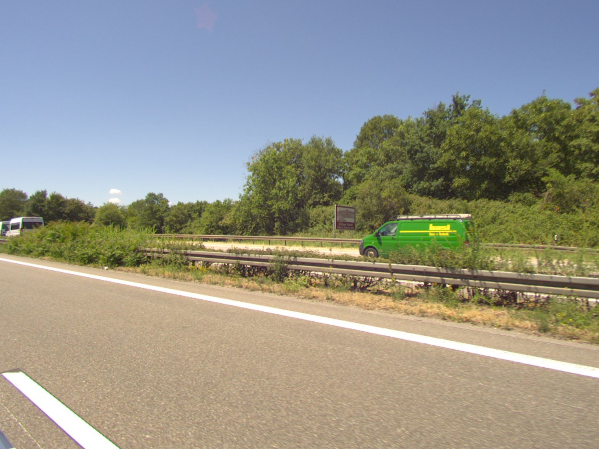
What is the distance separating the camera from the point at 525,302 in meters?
6.82

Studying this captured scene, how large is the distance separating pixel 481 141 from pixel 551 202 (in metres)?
6.79

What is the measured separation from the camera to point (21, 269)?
14.3m

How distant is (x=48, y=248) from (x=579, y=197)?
106 ft

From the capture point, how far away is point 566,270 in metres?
6.49

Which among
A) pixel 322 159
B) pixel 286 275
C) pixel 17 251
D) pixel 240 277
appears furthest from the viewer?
pixel 322 159

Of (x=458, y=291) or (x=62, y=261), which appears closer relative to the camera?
(x=458, y=291)

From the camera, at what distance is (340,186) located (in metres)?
52.0

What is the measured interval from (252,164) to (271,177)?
10446mm

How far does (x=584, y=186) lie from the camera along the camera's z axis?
87.0 ft

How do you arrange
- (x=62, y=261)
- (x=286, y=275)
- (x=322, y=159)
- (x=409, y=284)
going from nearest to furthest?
1. (x=409, y=284)
2. (x=286, y=275)
3. (x=62, y=261)
4. (x=322, y=159)

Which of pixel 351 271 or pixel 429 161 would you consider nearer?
pixel 351 271

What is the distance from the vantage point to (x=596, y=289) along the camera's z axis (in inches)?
236

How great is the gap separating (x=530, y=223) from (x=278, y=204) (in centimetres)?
3384

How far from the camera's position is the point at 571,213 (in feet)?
86.8

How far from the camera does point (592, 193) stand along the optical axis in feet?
85.8

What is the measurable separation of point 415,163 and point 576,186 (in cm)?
1272

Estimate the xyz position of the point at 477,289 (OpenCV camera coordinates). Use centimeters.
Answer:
(304, 107, 682)

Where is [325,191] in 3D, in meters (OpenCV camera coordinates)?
(3.31, -4.15, 50.34)

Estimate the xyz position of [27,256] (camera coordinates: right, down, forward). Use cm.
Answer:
(-1461, 167, 2062)

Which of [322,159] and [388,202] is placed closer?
[388,202]

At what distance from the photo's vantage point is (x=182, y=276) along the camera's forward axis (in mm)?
11610

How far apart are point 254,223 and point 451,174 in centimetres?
2096
